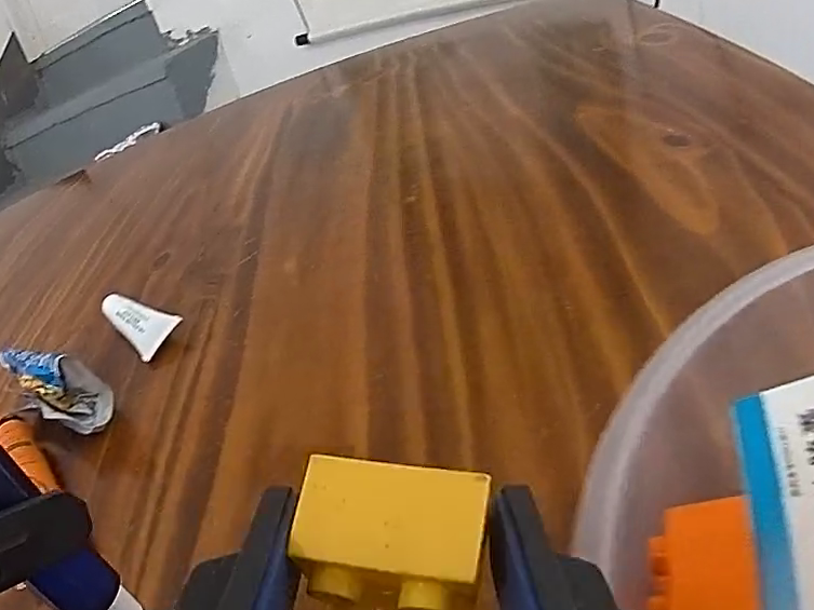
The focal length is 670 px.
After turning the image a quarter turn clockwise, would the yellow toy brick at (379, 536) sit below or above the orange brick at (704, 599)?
above
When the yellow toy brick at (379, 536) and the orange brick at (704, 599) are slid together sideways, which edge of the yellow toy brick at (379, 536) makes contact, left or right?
right
